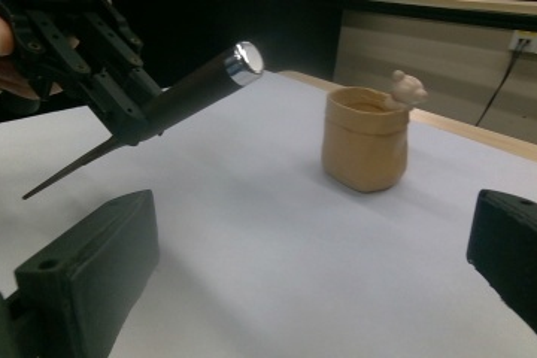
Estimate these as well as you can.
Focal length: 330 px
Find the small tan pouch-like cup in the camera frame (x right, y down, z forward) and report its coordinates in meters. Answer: (0.071, -0.019, 0.287)
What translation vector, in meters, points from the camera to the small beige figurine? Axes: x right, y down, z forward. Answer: (0.105, -0.072, 0.271)
